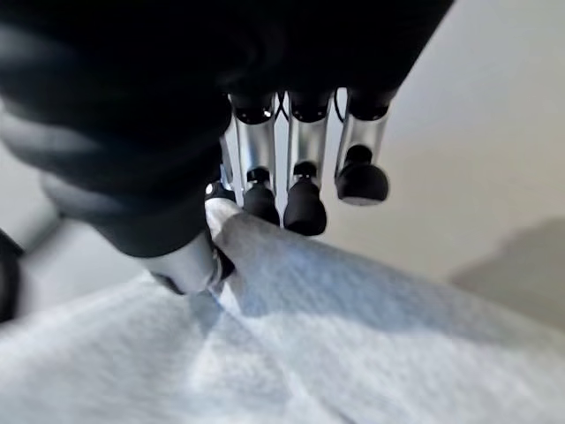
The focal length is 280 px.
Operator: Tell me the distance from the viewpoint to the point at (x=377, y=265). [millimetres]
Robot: 110 millimetres.
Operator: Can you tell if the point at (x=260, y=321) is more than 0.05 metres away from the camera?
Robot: Yep.
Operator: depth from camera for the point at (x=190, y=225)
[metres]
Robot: 0.080 metres.
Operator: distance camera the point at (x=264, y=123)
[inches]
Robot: 5.0 inches.
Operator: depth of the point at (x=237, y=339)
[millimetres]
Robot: 133 millimetres.
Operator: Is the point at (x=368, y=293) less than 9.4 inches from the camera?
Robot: Yep.
